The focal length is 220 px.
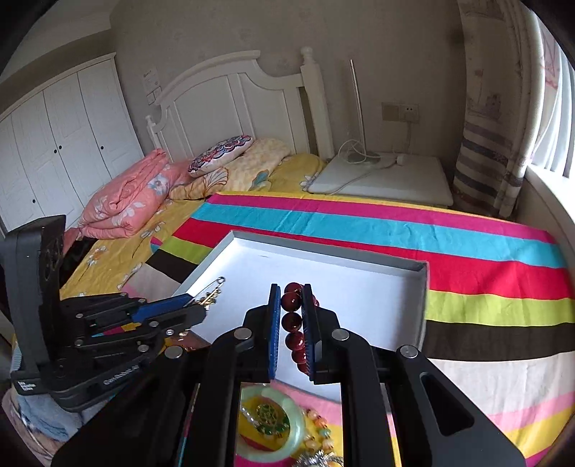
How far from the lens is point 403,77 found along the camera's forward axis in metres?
0.664

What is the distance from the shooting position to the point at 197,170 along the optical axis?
38.83 inches

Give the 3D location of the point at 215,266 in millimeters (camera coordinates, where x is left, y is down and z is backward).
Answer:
(111, 44, -322)

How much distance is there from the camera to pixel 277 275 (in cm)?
29.4

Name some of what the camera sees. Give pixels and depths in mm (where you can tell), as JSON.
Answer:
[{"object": "bead bracelet", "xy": [293, 319]}, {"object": "green jade bangle", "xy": [270, 423]}, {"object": "brooch pin", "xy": [213, 287]}, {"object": "tray", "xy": [323, 251], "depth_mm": 285}]

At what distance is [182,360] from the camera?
61mm

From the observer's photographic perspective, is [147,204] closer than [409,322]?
No

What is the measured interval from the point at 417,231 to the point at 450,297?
0.126 meters

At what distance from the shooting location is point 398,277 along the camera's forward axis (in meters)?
0.242

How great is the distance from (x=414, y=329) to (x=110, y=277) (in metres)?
0.979

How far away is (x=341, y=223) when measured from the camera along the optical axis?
1.163 ft

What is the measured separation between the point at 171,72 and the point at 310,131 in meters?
1.166

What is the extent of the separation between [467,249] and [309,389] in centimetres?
28.0

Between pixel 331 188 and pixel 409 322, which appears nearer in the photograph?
pixel 409 322

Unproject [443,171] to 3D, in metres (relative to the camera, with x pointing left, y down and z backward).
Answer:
(-0.633, -0.272, -0.721)

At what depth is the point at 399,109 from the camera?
774 millimetres

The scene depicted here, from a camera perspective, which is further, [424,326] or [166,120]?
[166,120]

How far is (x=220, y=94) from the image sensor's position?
1060 millimetres
